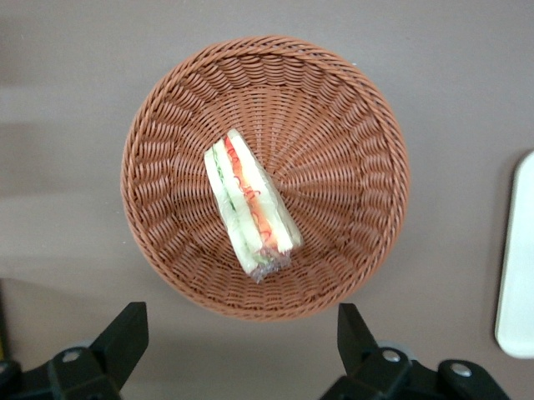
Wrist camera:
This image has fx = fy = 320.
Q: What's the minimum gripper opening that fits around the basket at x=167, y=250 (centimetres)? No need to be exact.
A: 29 cm
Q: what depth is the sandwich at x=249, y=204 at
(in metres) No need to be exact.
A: 0.29 m
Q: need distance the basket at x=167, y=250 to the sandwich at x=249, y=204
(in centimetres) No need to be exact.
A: 13 cm
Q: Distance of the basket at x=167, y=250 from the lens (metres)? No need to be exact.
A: 0.37 m
